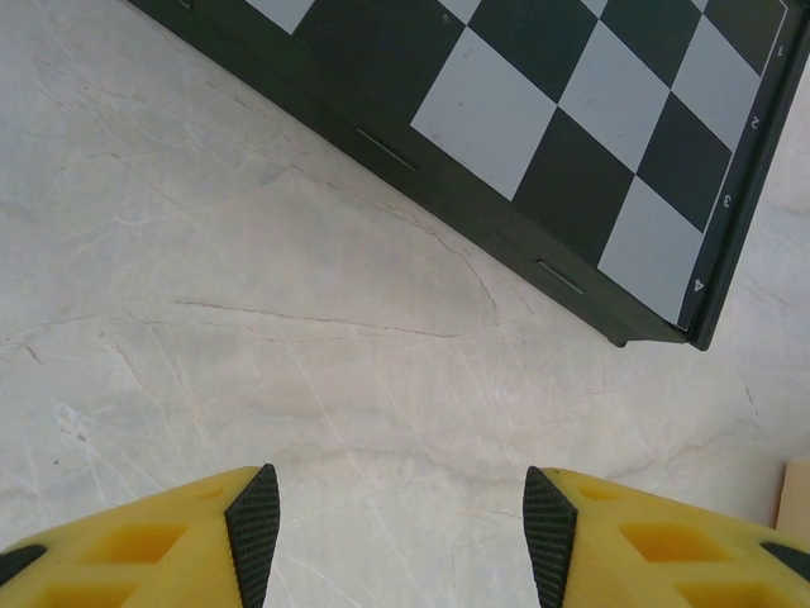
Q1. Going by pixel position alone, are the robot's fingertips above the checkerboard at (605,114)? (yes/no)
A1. No.

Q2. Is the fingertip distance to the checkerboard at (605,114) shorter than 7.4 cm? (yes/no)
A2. No.

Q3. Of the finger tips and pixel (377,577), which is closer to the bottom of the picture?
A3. Pixel (377,577).

